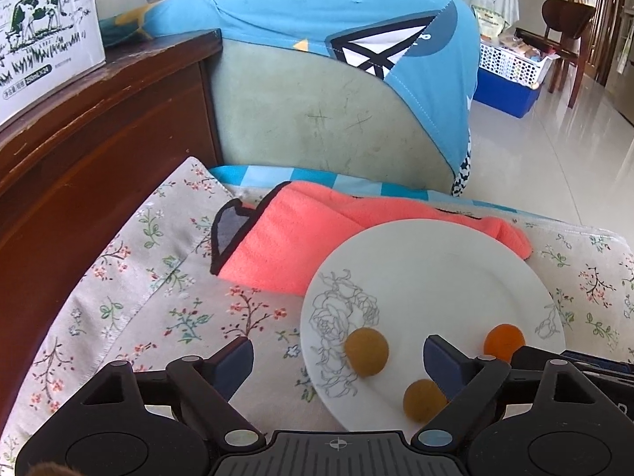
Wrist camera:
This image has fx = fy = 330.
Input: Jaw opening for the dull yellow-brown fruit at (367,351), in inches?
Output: about 1.1 in
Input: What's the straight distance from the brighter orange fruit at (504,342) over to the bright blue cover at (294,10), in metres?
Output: about 0.360 m
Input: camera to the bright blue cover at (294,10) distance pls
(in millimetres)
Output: about 270 mm
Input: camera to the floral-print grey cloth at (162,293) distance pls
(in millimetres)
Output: about 264 mm
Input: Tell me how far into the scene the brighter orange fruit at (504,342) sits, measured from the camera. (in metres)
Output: about 0.201 m
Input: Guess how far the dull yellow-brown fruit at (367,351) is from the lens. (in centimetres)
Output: about 20.0 cm
